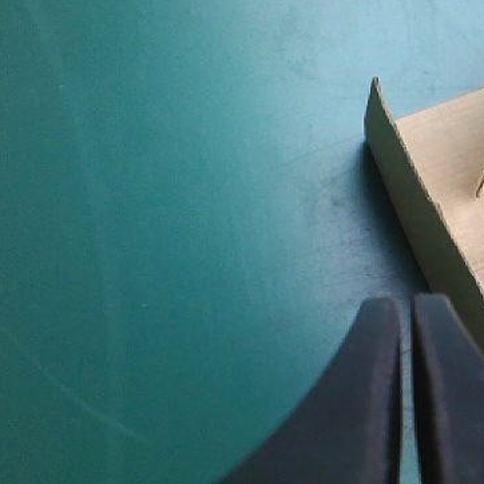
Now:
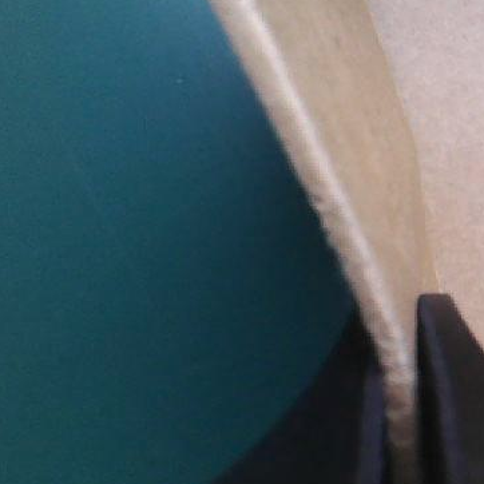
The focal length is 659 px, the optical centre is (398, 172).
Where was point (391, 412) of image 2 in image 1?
on the gripper
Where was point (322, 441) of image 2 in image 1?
on the gripper
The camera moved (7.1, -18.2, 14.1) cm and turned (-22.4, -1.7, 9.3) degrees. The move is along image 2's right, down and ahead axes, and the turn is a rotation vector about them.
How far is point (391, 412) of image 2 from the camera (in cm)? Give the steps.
Same point in image 1: it moves with the camera, so can't triangulate
Estimated depth ≈ 9.0 cm
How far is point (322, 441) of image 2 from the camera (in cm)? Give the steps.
Same point in image 1: it moves with the camera, so can't triangulate
Estimated depth ≈ 7.3 cm
